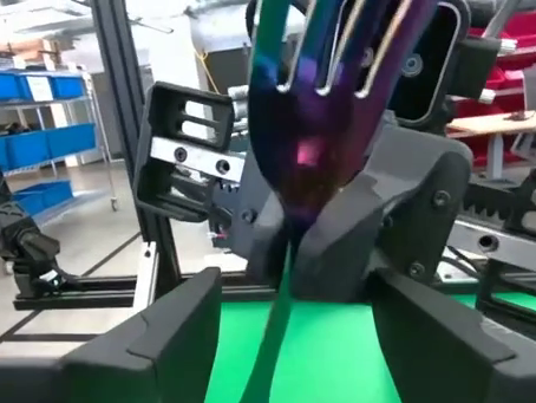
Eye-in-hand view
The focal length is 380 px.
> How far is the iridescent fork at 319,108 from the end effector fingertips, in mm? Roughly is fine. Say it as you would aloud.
forty-nine millimetres
